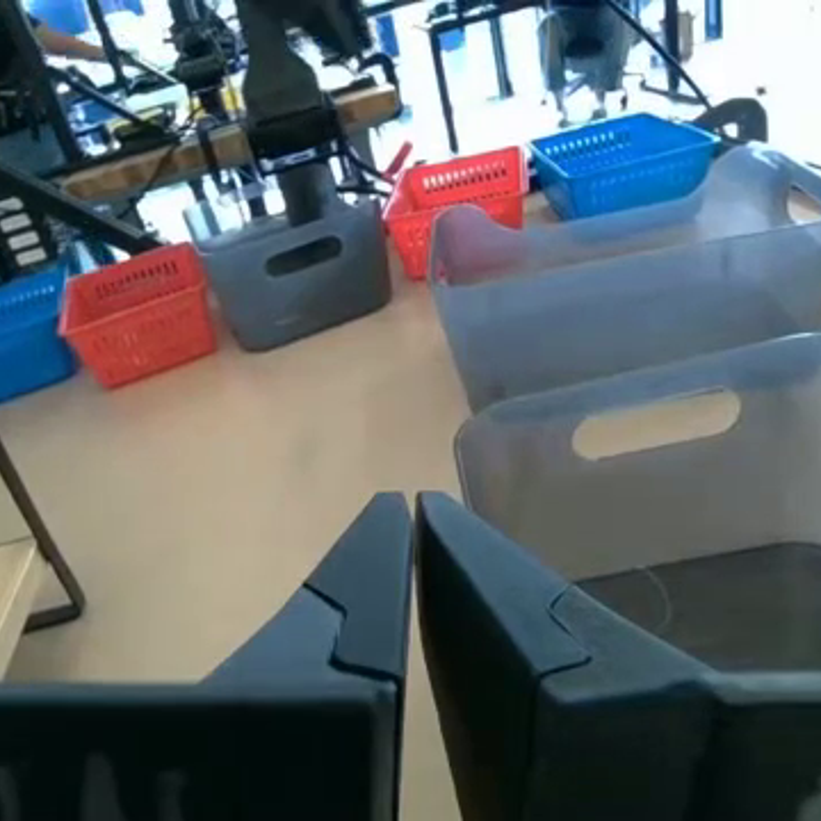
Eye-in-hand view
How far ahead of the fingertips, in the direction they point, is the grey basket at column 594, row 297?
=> About 26 cm.
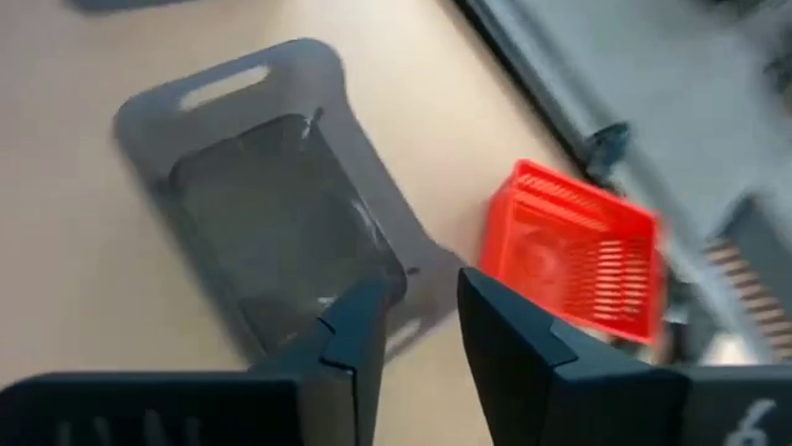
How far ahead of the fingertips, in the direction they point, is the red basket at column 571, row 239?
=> About 25 cm.
